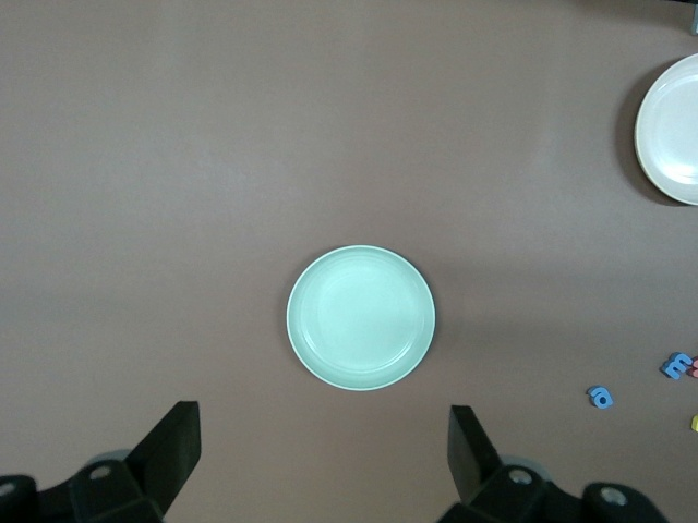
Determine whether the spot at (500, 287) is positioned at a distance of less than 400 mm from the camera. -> No.
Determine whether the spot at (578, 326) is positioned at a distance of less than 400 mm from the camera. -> No.
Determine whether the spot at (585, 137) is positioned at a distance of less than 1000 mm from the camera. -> Yes.
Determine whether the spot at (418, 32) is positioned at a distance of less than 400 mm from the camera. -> No.
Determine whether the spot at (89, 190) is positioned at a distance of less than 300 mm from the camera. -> No.
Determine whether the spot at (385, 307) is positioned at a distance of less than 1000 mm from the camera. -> Yes.
